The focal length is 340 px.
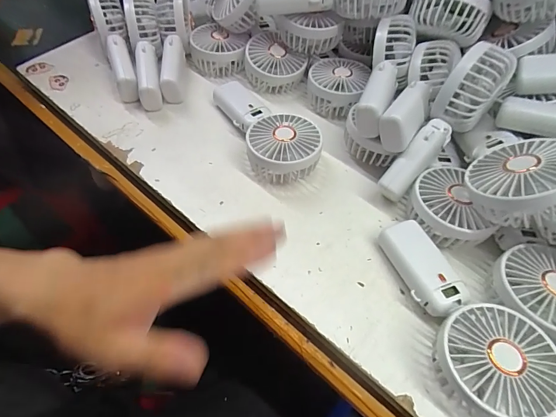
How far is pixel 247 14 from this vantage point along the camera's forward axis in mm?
469

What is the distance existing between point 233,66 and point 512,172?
15.31 inches

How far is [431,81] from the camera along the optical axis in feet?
1.339

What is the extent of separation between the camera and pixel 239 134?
1.464 feet

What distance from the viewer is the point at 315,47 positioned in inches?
18.33

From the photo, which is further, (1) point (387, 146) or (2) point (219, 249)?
(1) point (387, 146)

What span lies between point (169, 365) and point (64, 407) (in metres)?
0.260

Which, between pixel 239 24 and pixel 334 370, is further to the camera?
pixel 239 24

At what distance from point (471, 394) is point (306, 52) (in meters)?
0.426

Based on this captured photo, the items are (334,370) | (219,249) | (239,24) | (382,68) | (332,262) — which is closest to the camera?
(219,249)

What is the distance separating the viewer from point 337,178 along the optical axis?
0.421 m

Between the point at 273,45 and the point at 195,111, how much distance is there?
140 mm

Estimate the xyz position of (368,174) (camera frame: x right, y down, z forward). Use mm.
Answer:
(109, -42, 429)

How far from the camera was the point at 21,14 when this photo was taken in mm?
792

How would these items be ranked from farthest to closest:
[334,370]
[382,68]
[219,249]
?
[382,68]
[334,370]
[219,249]

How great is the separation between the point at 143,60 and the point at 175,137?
0.110m

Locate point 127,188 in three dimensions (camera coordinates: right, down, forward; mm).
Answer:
(-189, -25, 420)

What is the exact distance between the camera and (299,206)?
394 millimetres

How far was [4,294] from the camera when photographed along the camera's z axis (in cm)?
23.2

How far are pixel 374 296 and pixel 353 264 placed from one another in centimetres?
3.7

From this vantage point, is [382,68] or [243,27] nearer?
[382,68]

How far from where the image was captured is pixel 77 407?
370mm

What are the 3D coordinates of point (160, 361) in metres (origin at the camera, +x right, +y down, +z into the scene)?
(-0.071, 0.093, 0.204)
